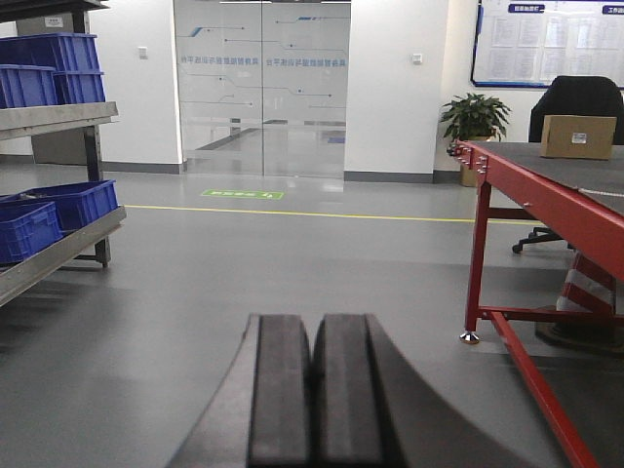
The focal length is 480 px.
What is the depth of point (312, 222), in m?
3.552
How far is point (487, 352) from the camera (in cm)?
187.1
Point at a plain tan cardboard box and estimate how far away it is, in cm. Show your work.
Location: (581, 136)
Edge pixels: (542, 135), (612, 138)
Span in the image = √((612 − 542)² + (138 − 135)²) = 70 px
Real span ≈ 24.5 cm
Distance = focal length × real span ÷ span in the image = 480 × 24.5 ÷ 70 = 168.0 cm
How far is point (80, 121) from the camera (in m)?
2.079
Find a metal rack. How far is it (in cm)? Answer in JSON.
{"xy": [26, 121], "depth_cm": 173.6}
